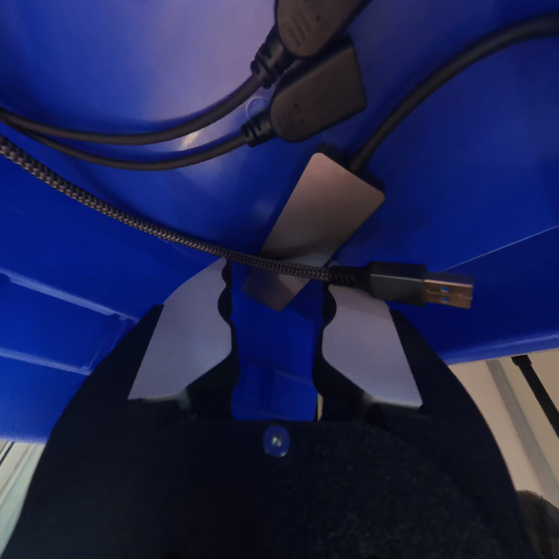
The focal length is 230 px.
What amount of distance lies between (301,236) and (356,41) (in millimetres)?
65

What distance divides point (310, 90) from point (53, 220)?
0.407 feet

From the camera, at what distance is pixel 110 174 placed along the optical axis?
0.110 meters

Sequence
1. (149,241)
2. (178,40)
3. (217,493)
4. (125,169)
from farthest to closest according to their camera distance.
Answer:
1. (149,241)
2. (125,169)
3. (178,40)
4. (217,493)

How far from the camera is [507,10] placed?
0.201 feet

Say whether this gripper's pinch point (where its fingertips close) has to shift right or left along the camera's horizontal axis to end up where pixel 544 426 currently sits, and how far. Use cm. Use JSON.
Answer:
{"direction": "right", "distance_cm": 126.1}

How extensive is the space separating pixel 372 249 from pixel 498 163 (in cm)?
6.0

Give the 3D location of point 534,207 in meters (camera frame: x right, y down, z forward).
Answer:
(0.113, -0.032, 0.104)

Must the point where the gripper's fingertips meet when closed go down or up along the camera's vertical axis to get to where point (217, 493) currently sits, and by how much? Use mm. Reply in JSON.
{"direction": "down", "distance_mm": 48}

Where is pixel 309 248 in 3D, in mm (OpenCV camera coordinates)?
(14, -15, 112)

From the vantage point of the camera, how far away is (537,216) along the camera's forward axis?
10.7cm

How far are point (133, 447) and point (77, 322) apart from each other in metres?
0.081

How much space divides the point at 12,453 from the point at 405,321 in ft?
14.813

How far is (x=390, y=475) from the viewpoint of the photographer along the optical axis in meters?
0.045

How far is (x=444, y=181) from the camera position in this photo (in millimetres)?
99

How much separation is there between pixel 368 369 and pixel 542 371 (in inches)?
72.50

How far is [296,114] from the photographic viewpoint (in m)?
0.073

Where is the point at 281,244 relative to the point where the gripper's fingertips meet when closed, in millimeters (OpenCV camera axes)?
(2, -7, -29)

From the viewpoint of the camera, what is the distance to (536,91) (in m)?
0.074

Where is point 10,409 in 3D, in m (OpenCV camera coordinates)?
(-0.096, 0.046, 0.083)

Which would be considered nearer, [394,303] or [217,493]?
[217,493]

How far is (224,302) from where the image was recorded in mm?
98

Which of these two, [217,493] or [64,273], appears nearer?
[217,493]

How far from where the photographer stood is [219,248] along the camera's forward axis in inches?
4.82

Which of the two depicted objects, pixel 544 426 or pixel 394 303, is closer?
pixel 394 303

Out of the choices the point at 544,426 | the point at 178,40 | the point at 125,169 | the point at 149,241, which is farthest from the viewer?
the point at 544,426

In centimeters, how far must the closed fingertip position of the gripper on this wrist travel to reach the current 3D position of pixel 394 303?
8.2
